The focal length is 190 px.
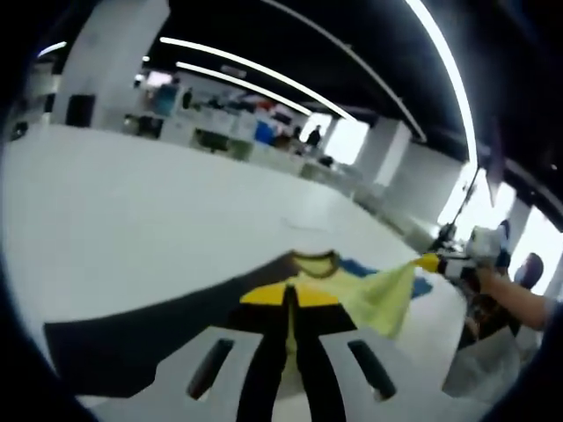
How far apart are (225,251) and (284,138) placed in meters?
2.401

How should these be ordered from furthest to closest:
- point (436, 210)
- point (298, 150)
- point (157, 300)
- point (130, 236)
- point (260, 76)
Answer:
point (260, 76)
point (436, 210)
point (298, 150)
point (130, 236)
point (157, 300)

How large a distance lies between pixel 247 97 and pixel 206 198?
5780 millimetres

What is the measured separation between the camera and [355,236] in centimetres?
67.4

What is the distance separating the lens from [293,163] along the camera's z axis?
2596 millimetres

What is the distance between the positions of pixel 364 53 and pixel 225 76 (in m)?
4.336

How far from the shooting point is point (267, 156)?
7.870 feet

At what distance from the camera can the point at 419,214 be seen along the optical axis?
12.579 feet

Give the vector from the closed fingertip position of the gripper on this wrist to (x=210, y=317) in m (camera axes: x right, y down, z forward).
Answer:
(-0.095, 0.090, 0.066)

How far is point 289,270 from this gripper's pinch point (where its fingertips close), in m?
0.228

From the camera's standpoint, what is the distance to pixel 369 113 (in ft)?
14.770

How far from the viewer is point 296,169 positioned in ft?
8.716

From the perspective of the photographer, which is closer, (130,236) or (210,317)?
(210,317)

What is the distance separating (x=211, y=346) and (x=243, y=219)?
0.414 meters

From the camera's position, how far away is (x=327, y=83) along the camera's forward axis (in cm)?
387.3

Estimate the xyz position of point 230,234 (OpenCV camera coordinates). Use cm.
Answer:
(-12.2, 6.0, 37.7)

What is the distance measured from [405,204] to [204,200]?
4947mm

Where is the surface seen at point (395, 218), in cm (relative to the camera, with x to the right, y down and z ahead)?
(270.7, 32.3, 418.3)

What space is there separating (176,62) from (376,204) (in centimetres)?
668.9

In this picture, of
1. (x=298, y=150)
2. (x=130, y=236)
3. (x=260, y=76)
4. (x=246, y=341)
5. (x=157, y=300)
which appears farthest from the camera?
(x=260, y=76)

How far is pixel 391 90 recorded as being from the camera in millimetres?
2682

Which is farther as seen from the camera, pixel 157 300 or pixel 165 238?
pixel 165 238

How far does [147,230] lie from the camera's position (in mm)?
263

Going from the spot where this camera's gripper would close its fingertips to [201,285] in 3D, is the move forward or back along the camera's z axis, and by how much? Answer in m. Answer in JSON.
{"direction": "forward", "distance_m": 0.108}

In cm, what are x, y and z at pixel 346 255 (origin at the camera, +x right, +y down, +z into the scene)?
(16.5, 14.2, 50.5)

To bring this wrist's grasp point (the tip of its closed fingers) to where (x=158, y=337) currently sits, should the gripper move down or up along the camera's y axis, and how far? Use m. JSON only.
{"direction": "down", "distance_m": 0.094}
